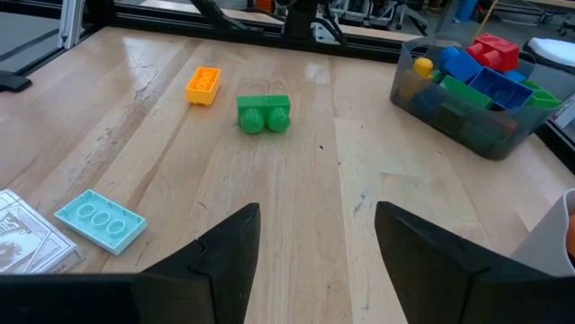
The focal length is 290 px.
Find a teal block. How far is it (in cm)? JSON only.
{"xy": [100, 220], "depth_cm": 23.4}
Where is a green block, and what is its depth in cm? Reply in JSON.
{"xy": [263, 113], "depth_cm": 34.4}
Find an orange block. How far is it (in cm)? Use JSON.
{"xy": [202, 85], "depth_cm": 37.9}
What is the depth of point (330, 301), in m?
0.216
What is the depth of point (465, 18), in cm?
372.9
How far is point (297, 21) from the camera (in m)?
0.525
